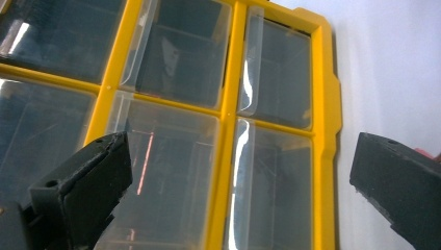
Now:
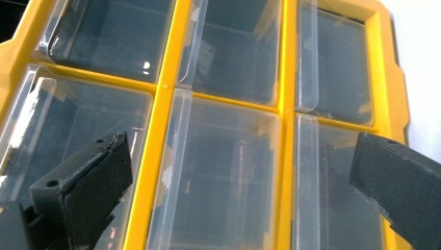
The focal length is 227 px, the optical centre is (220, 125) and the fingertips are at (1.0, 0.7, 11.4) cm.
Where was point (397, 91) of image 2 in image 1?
[333, 99]
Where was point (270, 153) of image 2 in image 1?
[210, 154]
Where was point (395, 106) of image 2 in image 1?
[330, 113]
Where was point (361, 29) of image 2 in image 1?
[308, 41]
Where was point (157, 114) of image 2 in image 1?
[98, 114]
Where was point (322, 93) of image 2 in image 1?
[275, 98]
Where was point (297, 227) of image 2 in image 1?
[231, 225]
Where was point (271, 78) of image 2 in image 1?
[217, 83]
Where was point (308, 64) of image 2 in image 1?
[251, 71]
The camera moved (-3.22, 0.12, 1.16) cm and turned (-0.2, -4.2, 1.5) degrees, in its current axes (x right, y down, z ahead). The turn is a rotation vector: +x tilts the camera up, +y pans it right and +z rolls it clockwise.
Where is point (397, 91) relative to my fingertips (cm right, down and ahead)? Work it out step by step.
Match in image 1: (333, 99)
Lens distortion: small
With the camera's turn undone = (333, 99) rotated by (0.2, 4.2, -1.5) degrees = (354, 94)
Disparity in x = 354 − 397 = -43 px
Pixels from centre = 354 − 220 = 134 px
Depth = (focal length × move right − pixels from centre × move ahead) ÷ disparity = (227 × (-3.22) − 134 × 1.16) ÷ (-43) = (-730.94 − 155.44) ÷ (-43) = -886.38 ÷ (-43) = 20.6 cm
Right of the camera ≈ 16.3 cm
Down from the camera ≈ -3.1 cm
Offset = (right, down, depth) − fingertips = (16.3, -3.1, 20.6) − (1.0, 0.7, 11.4) = (15.3, -3.8, 9.2) cm
Would closing now pinch that exact spot? no
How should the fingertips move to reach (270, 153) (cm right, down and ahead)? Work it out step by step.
Match in image 1: (210, 154)
Lens distortion: small
With the camera's turn undone = (210, 154) rotated by (0.2, 4.2, -1.5) degrees = (227, 153)
Disparity in x = 227 − 270 = -43 px
Pixels from centre = 227 − 220 = 7 px
Depth = (focal length × move right − pixels from centre × move ahead) ÷ disparity = (227 × (-3.22) − 7 × 1.16) ÷ (-43) = (-730.94 − 8.12) ÷ (-43) = -739.06 ÷ (-43) = 17.2 cm
Right of the camera = (x − centre x) × depth ÷ focal length = (270 − 220) × 17.2 ÷ 227 = 3.8 cm
Down from the camera = (y − centre y) × depth ÷ focal length = (153 − 125) × 17.2 ÷ 227 = 2.1 cm
Offset = (right, down, depth) − fingertips = (3.8, 2.1, 17.2) − (1.0, 0.7, 11.4) = (2.8, 1.4, 5.8) cm
Would closing now pinch that exact spot? no
